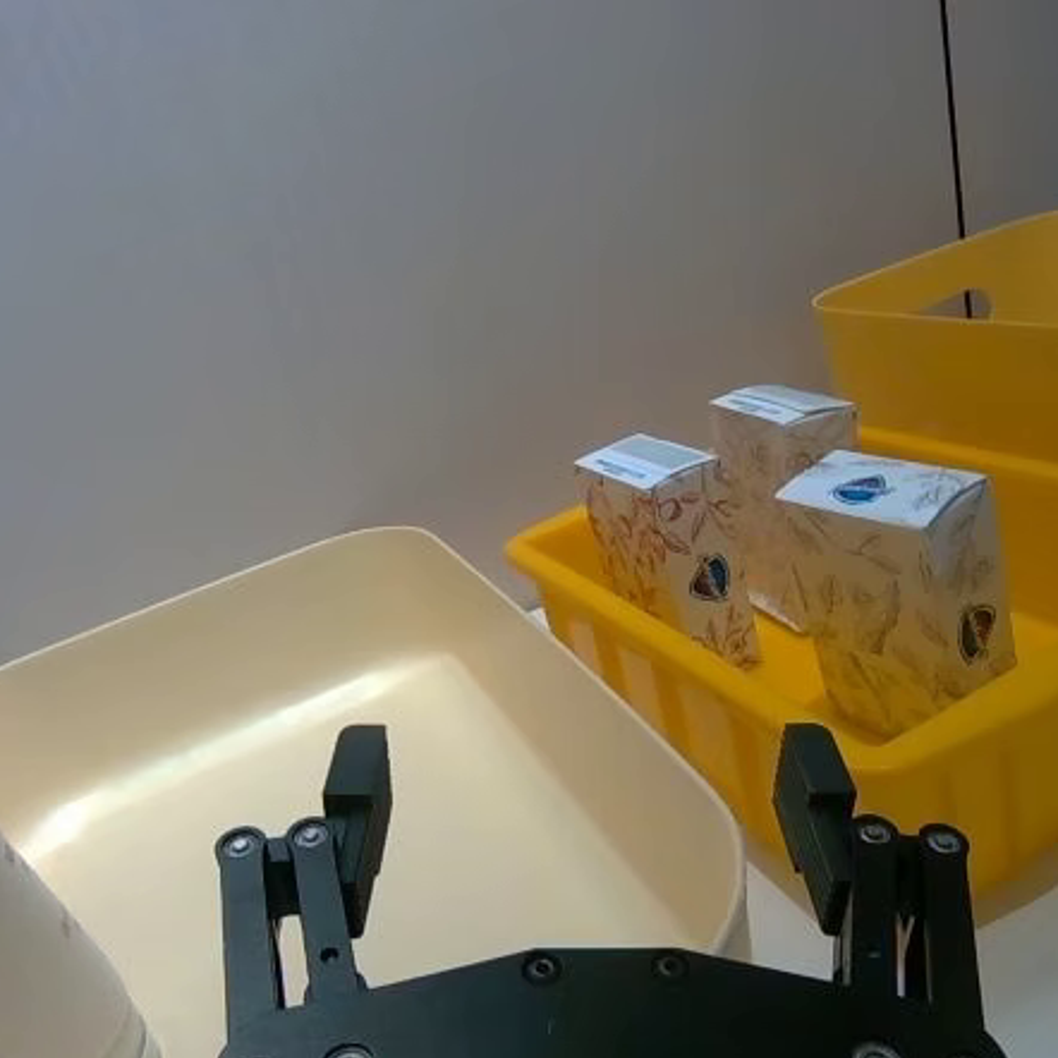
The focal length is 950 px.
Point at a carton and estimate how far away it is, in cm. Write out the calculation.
Location: (894, 539)
Edges: (810, 601), (1004, 570)
Span in pixels = √((1004 - 810)² + (601 - 570)²) = 196 px
Actual span ≈ 6.3 cm
Depth = focal length · actual span / span in pixels = 950 · 6.3 / 196 = 30.5 cm
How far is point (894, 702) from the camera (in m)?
0.33
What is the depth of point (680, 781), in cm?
24.2
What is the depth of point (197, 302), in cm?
42.0
